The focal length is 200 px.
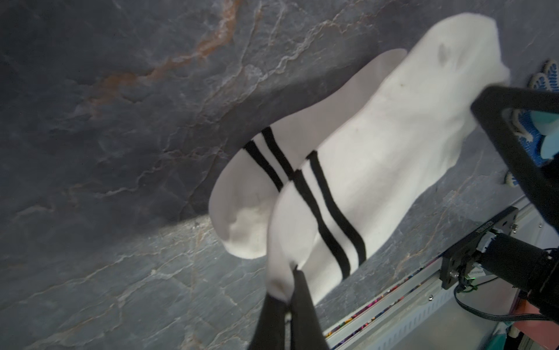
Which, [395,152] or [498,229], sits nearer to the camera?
[395,152]

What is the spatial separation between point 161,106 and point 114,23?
3.4cm

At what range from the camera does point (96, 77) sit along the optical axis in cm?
8.7

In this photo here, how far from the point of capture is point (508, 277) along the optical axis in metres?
0.278

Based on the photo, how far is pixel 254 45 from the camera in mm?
110

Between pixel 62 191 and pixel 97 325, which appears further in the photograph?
pixel 97 325

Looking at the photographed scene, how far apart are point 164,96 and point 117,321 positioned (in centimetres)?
12.9

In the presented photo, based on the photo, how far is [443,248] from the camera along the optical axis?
27.5 centimetres

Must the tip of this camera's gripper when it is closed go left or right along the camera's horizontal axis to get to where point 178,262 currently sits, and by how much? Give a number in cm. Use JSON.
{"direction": "left", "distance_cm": 6.6}

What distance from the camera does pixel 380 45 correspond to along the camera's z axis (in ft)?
0.472

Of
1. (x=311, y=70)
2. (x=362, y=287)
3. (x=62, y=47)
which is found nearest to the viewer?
(x=62, y=47)

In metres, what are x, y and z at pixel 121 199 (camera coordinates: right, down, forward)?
(-0.085, 0.013, 0.103)

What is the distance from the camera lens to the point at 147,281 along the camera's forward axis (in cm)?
12.0

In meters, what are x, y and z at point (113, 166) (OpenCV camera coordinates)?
(-0.084, -0.003, 0.098)

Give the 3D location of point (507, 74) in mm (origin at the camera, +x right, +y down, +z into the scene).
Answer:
(116, -47, 100)

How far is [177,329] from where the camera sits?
0.138m

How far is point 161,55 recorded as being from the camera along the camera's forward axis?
0.094 m

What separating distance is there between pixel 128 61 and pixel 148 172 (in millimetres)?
50

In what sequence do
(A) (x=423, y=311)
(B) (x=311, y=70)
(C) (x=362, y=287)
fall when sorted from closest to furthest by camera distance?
1. (B) (x=311, y=70)
2. (C) (x=362, y=287)
3. (A) (x=423, y=311)

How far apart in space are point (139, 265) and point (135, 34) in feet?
0.376

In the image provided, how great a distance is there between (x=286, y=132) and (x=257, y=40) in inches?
2.00

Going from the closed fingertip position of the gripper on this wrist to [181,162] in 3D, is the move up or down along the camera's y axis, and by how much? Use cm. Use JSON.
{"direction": "up", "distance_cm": 5.5}

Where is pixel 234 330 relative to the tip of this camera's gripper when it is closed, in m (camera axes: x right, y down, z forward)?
(-0.038, 0.070, 0.064)

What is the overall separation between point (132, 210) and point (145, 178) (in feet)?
0.060

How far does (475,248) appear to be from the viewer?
0.306 m

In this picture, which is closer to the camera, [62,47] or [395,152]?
[62,47]

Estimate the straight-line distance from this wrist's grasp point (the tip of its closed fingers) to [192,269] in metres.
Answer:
0.070
